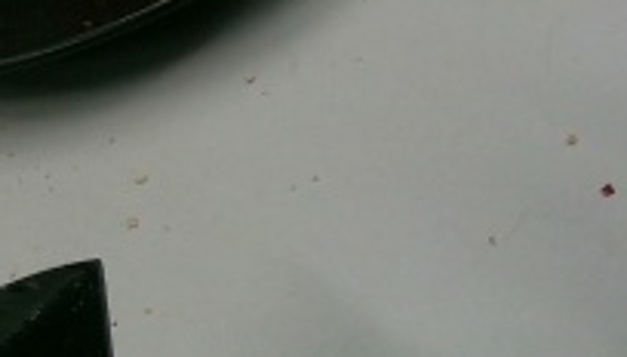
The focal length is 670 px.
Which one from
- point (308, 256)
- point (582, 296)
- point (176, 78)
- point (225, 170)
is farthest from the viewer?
point (176, 78)

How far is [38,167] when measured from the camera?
0.18m

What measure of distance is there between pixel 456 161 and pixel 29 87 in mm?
130

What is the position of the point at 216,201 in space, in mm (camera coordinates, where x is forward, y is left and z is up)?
(160, 22, -6)

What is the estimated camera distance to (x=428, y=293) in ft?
0.43

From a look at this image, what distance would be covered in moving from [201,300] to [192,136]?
4.9cm

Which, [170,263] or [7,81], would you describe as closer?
[170,263]

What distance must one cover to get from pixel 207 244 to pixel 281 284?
0.072 feet

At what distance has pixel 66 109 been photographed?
0.642ft

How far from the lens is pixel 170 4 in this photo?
0.17 metres

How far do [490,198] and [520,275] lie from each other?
0.066 feet

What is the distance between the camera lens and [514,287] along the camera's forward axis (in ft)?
0.41

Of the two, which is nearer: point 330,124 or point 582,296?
point 582,296

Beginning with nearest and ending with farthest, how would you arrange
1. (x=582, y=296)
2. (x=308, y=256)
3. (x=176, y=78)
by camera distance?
(x=582, y=296), (x=308, y=256), (x=176, y=78)

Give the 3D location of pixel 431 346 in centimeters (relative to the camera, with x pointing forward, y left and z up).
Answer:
(12.3, -2.2, -3.2)

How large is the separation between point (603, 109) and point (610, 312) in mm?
52

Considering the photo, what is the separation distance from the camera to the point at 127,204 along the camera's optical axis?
6.56 inches

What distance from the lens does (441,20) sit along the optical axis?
0.592ft

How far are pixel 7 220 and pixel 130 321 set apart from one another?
2.01 inches

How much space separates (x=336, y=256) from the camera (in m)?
0.14

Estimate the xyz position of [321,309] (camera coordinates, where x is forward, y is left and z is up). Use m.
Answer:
(0.134, -0.002, -0.027)

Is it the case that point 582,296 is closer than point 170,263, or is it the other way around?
point 582,296

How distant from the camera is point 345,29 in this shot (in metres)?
0.19
